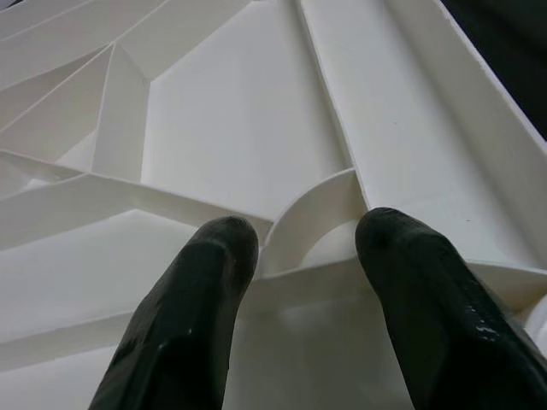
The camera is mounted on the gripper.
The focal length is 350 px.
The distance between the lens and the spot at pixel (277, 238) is 0.11 m.
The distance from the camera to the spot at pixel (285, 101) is 0.17 m.
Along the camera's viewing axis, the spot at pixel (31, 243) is 0.17 m out.
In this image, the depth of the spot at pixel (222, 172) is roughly 0.16 m.
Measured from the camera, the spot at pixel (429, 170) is 0.13 m away.
